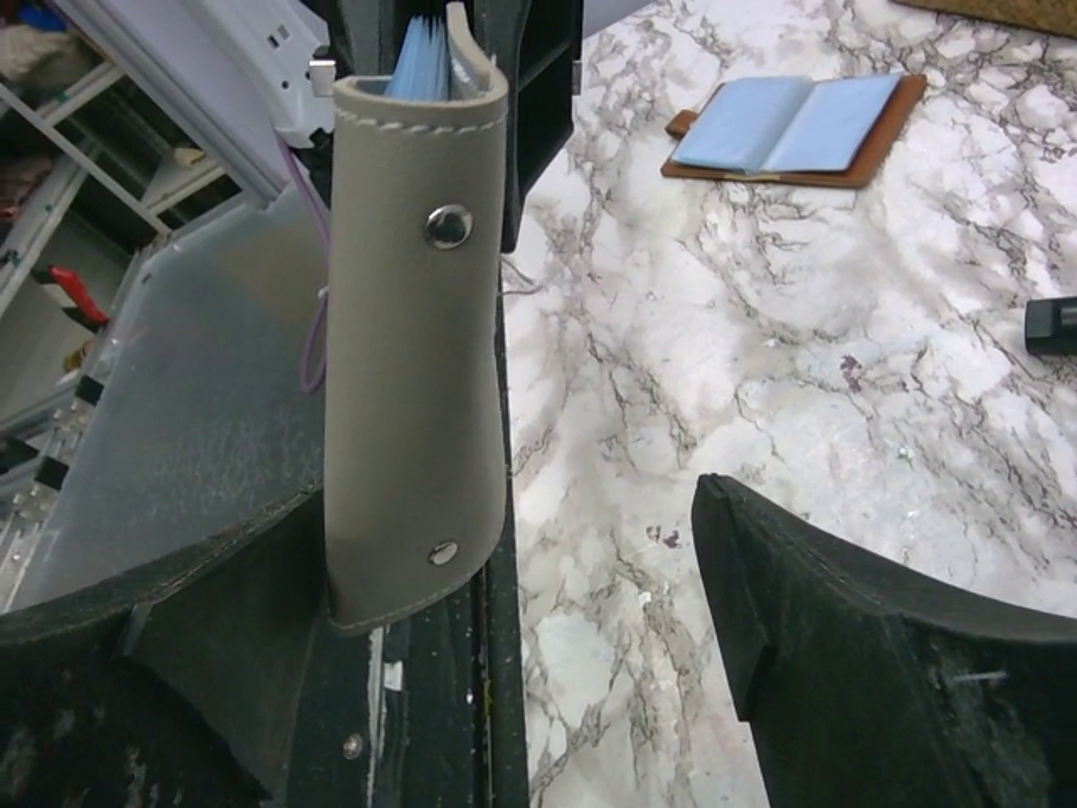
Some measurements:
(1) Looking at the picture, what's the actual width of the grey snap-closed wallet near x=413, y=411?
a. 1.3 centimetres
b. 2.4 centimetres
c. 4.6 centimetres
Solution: b. 2.4 centimetres
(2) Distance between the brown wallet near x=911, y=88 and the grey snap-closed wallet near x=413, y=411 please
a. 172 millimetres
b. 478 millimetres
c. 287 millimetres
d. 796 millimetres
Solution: b. 478 millimetres
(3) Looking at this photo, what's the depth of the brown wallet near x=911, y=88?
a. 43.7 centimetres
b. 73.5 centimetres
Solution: a. 43.7 centimetres
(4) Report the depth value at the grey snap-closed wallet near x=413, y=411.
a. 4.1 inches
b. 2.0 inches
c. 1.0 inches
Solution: a. 4.1 inches
